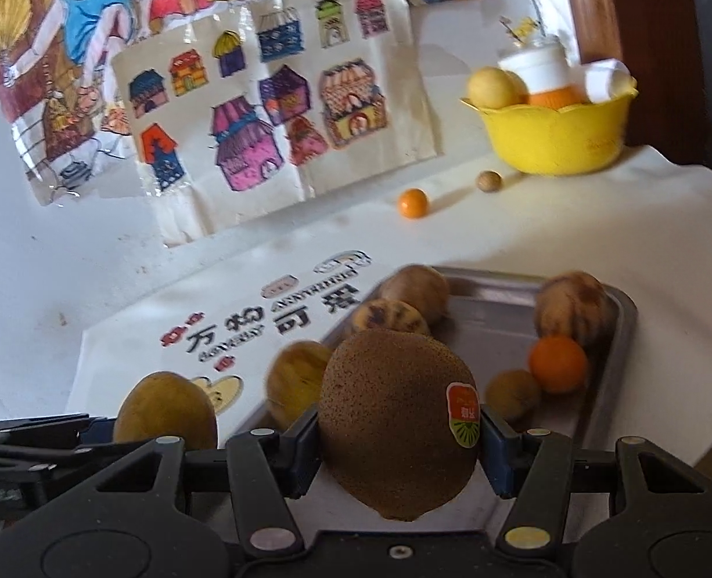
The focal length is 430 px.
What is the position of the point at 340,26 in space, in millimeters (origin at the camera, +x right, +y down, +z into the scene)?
(-26, -321, 462)

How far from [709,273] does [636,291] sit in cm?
7.1

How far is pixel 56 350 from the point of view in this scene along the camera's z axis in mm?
526

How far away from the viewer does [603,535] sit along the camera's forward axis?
0.047 metres

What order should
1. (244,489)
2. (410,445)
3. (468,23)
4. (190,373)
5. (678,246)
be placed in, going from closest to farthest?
1. (244,489)
2. (410,445)
3. (678,246)
4. (190,373)
5. (468,23)

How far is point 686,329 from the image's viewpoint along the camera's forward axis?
8.59 inches

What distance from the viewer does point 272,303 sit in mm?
420

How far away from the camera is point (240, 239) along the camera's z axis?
54.6cm

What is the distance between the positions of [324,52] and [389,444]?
0.494 m

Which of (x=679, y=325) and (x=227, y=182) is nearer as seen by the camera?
(x=679, y=325)

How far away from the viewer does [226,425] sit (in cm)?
29.3

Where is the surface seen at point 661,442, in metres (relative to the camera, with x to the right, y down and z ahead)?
(0.153, 0.077, 0.170)

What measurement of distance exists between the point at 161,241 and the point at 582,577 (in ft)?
1.847

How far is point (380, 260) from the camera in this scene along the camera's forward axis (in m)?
0.425

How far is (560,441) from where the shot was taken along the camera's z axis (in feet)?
0.276

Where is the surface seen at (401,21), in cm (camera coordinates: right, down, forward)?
(4.8, -34.1, 47.5)

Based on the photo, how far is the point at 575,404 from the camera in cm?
21.0

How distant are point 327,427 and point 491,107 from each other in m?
0.424

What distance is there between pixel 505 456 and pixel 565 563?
0.049m

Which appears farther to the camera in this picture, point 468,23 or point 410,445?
point 468,23

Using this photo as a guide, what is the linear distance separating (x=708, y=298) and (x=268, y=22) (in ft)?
1.704

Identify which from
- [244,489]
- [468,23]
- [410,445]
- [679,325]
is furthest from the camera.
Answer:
[468,23]
